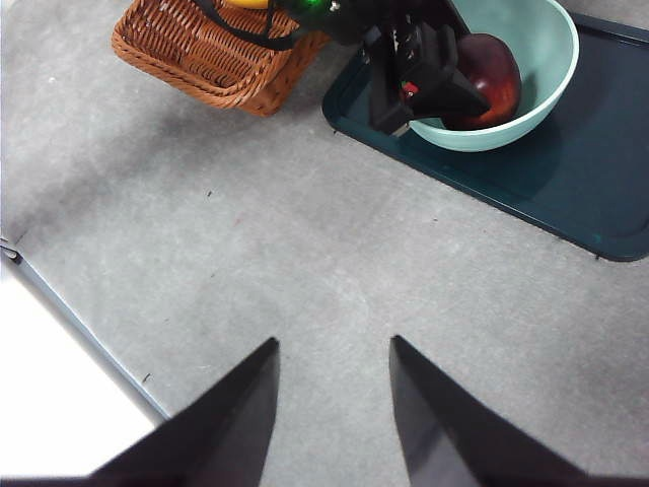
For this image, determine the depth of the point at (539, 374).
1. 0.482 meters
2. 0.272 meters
2

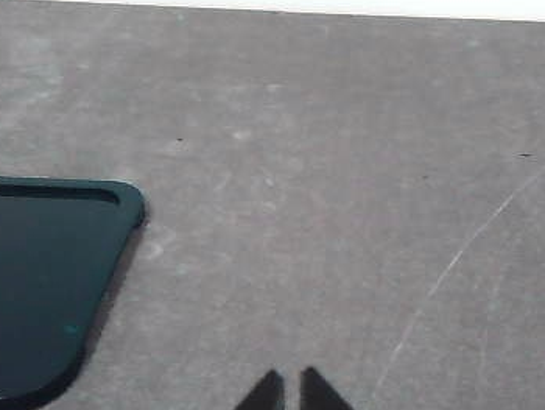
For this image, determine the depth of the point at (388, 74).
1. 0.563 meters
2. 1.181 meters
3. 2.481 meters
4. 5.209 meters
1

